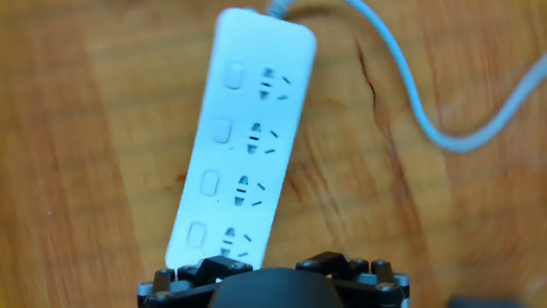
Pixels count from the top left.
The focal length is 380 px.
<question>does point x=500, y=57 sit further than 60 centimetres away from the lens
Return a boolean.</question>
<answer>False</answer>
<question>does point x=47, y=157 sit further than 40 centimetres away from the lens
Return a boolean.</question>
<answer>False</answer>
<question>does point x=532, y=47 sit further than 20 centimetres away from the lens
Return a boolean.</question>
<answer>True</answer>
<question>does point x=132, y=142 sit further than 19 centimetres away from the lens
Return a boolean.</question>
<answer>True</answer>
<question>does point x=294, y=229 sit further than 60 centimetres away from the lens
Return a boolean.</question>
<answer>False</answer>
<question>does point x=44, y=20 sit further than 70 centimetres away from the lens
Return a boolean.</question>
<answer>False</answer>
